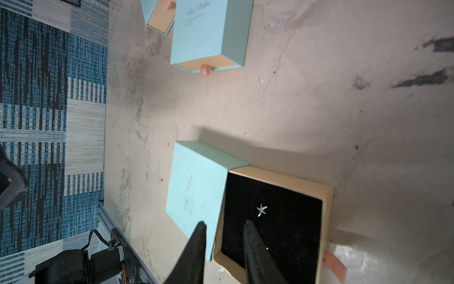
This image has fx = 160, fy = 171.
Do we move right or left to line up with the mint-green box near (211, 23)? Answer in JSON.
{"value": "left"}
If the end effector travels 210 millimetres straight along where it's pointed, does it stop short of the mint-green box near (211, 23)? Answer in JSON.
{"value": false}
vertical gripper-frame offset to the mint-green box near (211, 23)? Answer in mm. Roughly is fine. Answer in JSON. Count down as positive.
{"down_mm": -114}
